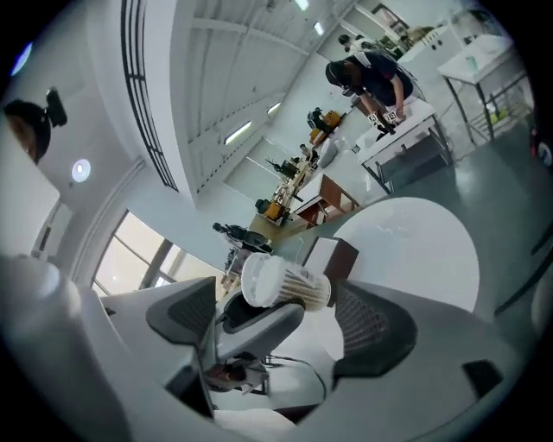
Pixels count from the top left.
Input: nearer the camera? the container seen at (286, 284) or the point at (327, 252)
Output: the container seen at (286, 284)
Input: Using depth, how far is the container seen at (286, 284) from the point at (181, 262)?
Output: around 14.4 feet
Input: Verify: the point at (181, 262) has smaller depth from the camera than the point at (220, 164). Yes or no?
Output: yes
